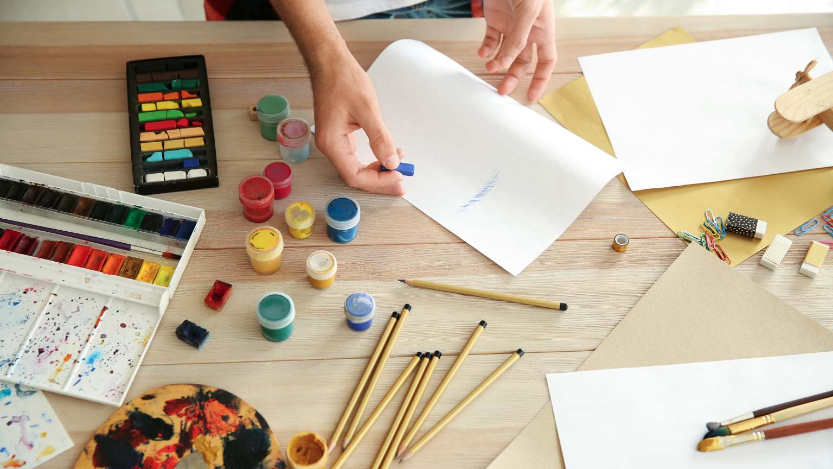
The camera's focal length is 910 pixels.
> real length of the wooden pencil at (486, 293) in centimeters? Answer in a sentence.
Measured along its longest side, the wooden pencil at (486, 293) is about 16 cm.
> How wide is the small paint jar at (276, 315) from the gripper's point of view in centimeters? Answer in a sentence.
Width-wise, the small paint jar at (276, 315) comes in at 3 cm.
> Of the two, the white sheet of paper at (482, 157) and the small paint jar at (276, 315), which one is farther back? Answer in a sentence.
Checking the white sheet of paper at (482, 157) against the small paint jar at (276, 315), the farther from the camera turns out to be the white sheet of paper.
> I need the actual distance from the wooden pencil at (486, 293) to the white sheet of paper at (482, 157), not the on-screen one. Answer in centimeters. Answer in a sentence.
The distance from the wooden pencil at (486, 293) to the white sheet of paper at (482, 157) is 17 cm.
